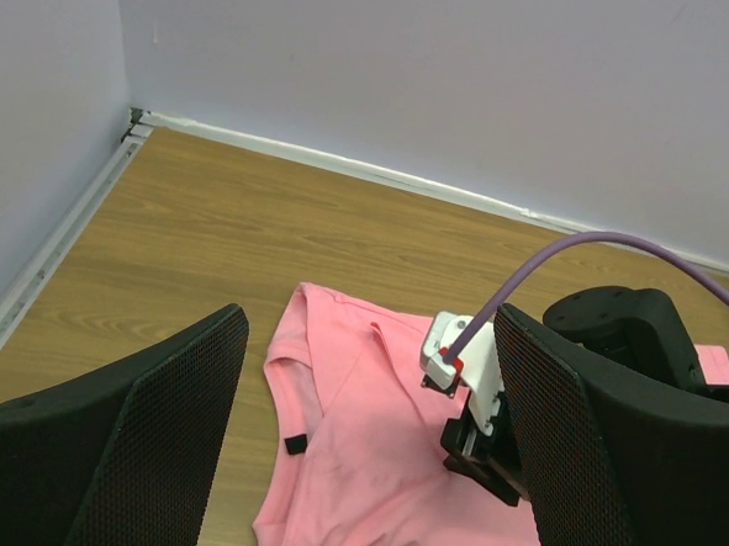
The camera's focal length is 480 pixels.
How far does the pink cloth seen at 369,483 sit from the gripper fingertips? Roughly is fine. Answer: 0.32 metres
Report fingertip-to-small black tag seen at 295,444 range. Roughly is fine. Answer: 0.31 metres
